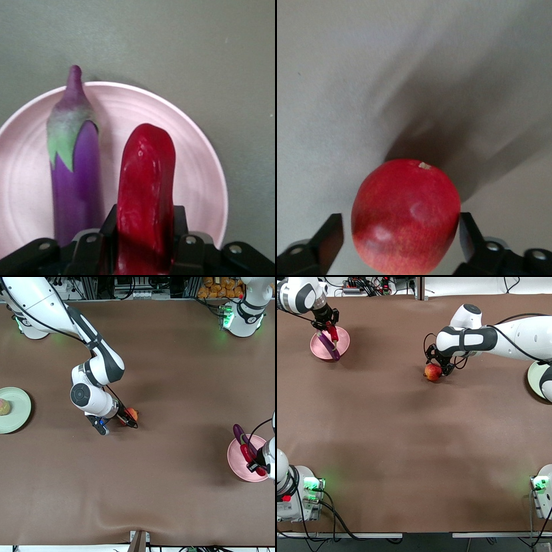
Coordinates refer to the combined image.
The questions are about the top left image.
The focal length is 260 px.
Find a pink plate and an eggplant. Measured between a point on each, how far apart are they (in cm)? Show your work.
Pink plate: at (14, 169), depth: about 21.5 cm
Eggplant: at (74, 169), depth: about 17.3 cm
Gap across the image: about 6.5 cm
Depth gap = 21.5 - 17.3 = 4.2 cm
Total distance = sqrt(gap across the image^2 + depth gap^2) = sqrt(6.5^2 + 4.2^2) = 7.7 cm
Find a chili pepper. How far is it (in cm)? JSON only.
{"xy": [143, 202], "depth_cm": 12.1}
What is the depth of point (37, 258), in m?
0.102
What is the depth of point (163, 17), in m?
0.212
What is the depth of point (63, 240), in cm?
17.7
